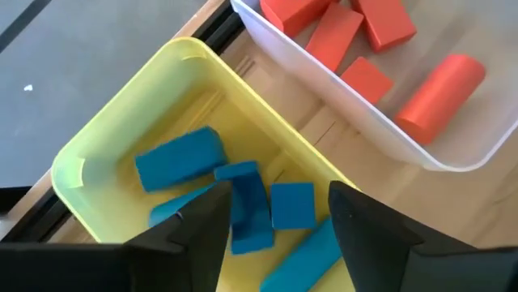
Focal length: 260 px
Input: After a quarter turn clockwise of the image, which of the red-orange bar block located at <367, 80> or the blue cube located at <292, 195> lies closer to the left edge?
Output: the blue cube
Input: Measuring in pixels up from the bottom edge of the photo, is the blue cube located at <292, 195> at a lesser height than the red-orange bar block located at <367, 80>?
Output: yes
